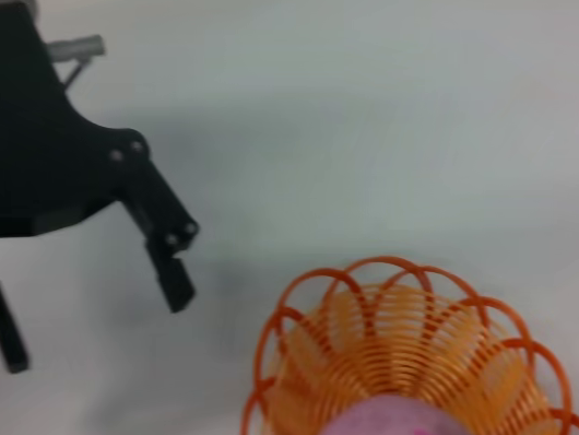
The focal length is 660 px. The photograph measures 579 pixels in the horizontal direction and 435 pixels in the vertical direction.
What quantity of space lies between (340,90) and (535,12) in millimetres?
167

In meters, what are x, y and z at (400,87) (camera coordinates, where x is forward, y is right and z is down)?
(0.453, 0.075, -0.088)

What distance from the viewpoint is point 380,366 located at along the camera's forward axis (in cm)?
29.3

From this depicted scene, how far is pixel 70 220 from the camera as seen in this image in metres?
0.261

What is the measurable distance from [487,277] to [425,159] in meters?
0.093

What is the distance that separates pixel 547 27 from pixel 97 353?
1.250 feet

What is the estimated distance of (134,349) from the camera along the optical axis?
32.9cm

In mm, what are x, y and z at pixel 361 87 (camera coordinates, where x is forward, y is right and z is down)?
(456, 49, -89)

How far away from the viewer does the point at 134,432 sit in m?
0.299

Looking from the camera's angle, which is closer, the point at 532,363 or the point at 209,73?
the point at 532,363

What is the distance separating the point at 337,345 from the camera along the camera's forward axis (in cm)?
29.5

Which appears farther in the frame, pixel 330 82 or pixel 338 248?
pixel 330 82

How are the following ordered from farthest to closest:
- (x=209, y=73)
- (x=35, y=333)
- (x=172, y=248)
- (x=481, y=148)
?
1. (x=209, y=73)
2. (x=481, y=148)
3. (x=35, y=333)
4. (x=172, y=248)

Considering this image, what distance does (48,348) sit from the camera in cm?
33.3

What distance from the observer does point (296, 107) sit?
44.8 cm

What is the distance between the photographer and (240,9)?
21.20 inches

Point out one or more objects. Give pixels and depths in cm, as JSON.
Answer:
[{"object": "basket", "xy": [405, 320], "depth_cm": 29.9}]

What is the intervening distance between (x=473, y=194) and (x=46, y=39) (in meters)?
0.356
